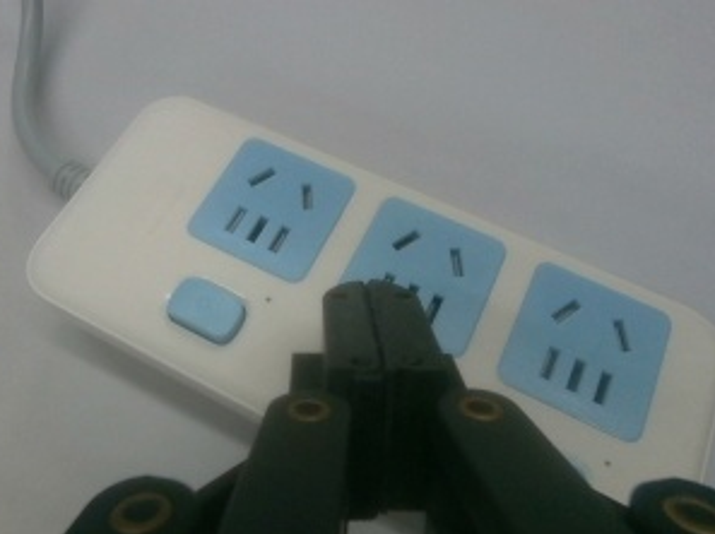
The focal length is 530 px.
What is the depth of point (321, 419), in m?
0.068
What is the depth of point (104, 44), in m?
0.194
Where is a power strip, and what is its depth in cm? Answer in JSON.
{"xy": [220, 222], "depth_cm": 13.4}
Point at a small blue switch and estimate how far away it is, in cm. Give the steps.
Position in the image: (205, 306)
Edge pixels: (173, 291), (239, 326)
Size in pixels = √((239 − 173)² + (326 − 291)²) = 75 px
Physical size ≈ 1.8 cm
Depth = focal length × physical size / size in pixels = 530 × 1.8 / 75 = 12.7 cm
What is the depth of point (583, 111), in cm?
18.4
